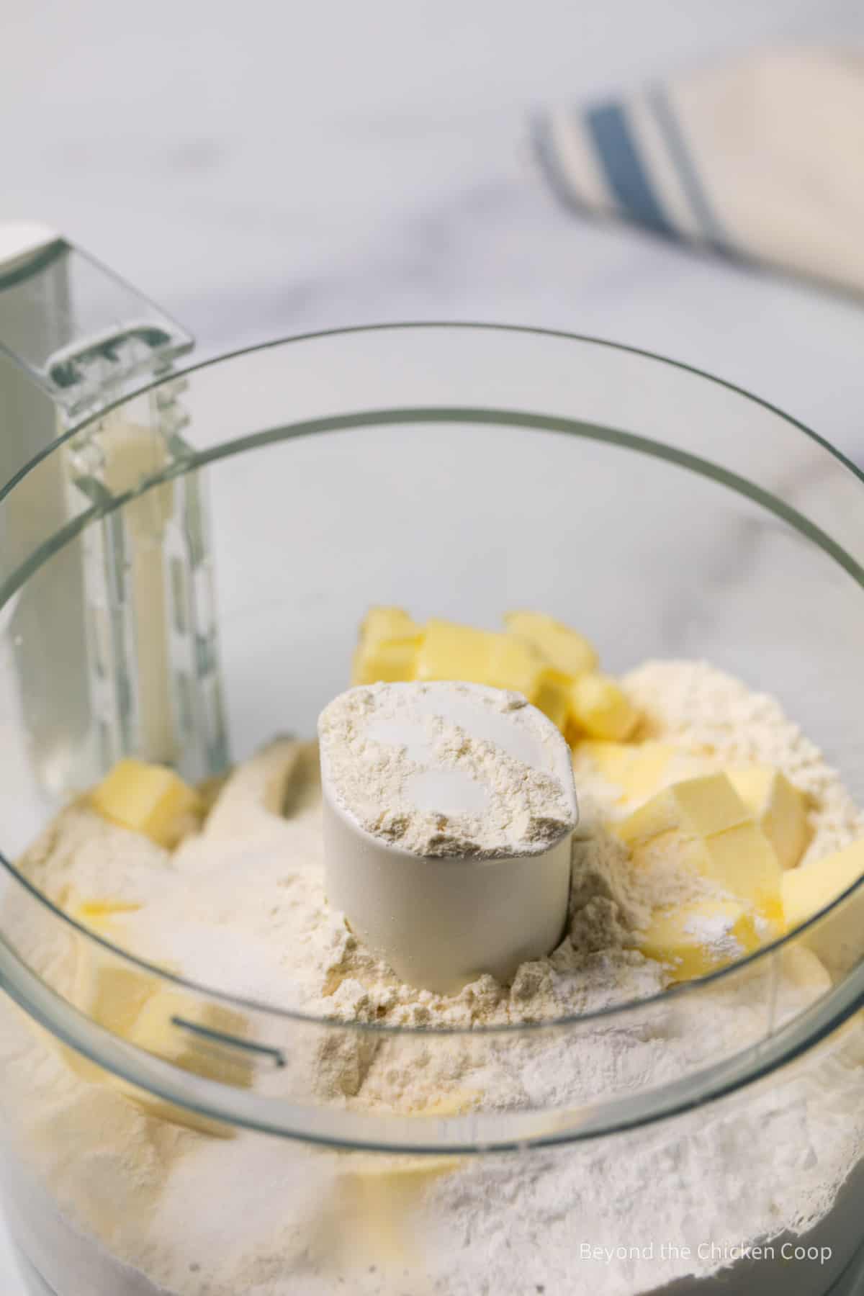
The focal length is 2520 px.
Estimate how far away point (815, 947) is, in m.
0.449
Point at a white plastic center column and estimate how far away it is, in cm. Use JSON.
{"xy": [446, 829], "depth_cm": 47.9}
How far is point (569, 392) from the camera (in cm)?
61.3
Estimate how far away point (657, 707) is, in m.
0.614
